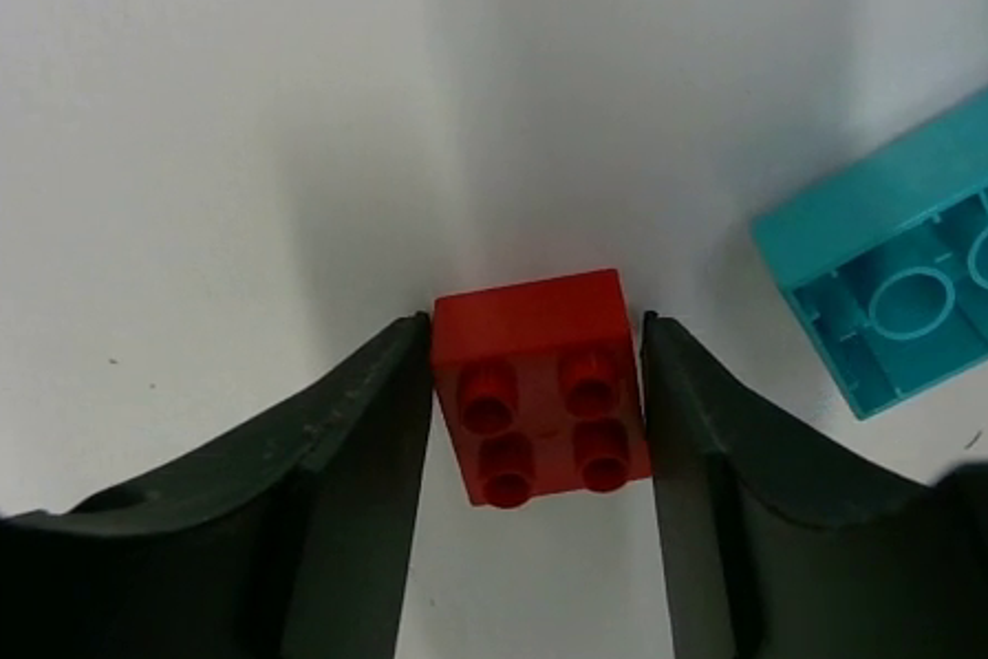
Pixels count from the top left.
The span of the red lego at (534, 360) from edge to edge is 31 millimeters.
The camera sees the red lego at (534, 360) at a depth of 132 millimeters.
